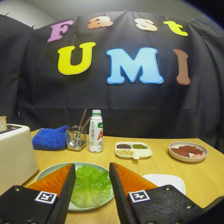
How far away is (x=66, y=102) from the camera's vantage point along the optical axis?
2.439 ft

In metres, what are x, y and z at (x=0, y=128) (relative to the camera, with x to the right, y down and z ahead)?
(-0.284, 0.045, 0.194)

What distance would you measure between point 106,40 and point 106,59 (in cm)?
19.5

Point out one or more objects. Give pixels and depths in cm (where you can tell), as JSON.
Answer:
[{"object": "glossy plastic bottle", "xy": [96, 132], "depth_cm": 45.8}, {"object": "smooth plate", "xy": [51, 171]}, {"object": "fuzzy blue cloth", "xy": [49, 139], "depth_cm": 44.3}, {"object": "wire-mesh metal holder", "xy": [76, 138]}]

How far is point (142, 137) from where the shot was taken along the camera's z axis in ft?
2.30

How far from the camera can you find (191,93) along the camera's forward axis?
647 millimetres

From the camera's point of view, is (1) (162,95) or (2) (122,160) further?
(1) (162,95)

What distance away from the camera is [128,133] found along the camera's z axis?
70.4 centimetres

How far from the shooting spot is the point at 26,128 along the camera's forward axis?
0.764 feet

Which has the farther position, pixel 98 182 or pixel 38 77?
pixel 38 77

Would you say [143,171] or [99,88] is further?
[99,88]

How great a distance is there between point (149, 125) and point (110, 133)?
0.813 feet

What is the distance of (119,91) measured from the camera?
27.27 inches

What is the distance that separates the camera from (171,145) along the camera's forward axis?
495mm

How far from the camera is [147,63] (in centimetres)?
65.1

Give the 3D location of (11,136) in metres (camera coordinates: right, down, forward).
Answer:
(-0.210, 0.058, 0.174)

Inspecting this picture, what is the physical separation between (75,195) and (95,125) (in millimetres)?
314

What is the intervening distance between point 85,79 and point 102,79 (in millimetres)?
114
